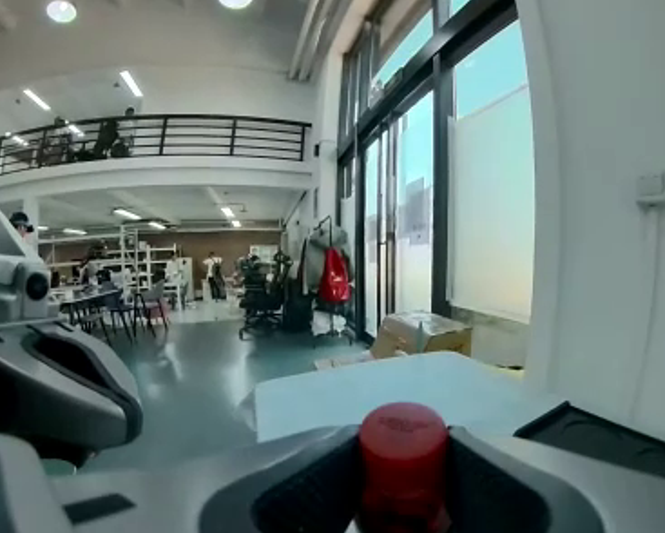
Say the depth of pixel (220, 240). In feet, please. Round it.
19 ft

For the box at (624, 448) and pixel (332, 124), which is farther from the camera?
Pixel (332, 124)

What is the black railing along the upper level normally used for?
It is normally used to prevent people from falling off the raised floor.

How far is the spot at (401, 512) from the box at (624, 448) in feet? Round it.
1 ft

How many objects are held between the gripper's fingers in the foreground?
One object.

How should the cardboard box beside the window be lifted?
Support it from underneath with both hands.

